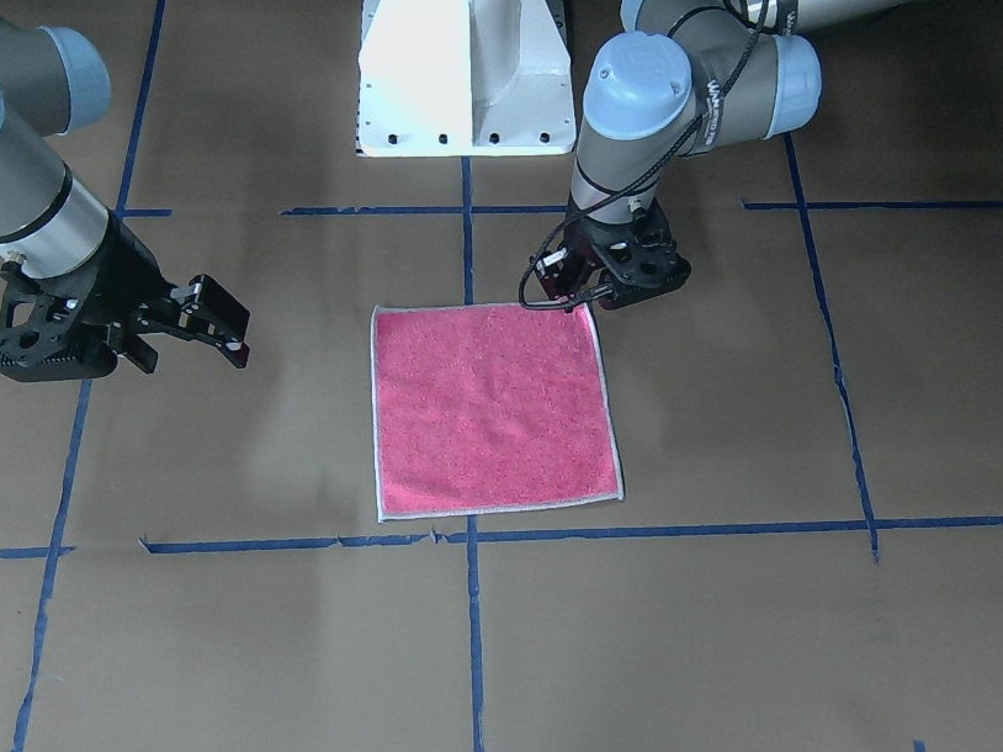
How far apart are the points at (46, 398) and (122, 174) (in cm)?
29.3
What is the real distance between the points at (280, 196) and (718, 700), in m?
0.73
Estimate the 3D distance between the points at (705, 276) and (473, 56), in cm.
36.0
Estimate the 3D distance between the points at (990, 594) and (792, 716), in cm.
24.0
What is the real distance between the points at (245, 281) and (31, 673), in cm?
44.4
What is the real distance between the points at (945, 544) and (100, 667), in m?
0.82
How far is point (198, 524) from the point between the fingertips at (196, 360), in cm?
17.0
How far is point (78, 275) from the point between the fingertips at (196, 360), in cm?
17.4
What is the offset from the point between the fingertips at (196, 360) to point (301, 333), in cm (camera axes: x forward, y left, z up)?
16.6, -4.8, 4.4
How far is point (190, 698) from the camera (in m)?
0.76
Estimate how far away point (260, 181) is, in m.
1.00
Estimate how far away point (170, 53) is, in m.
1.07
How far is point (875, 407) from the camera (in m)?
0.92
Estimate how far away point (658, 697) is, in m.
0.78
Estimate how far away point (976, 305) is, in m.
0.97
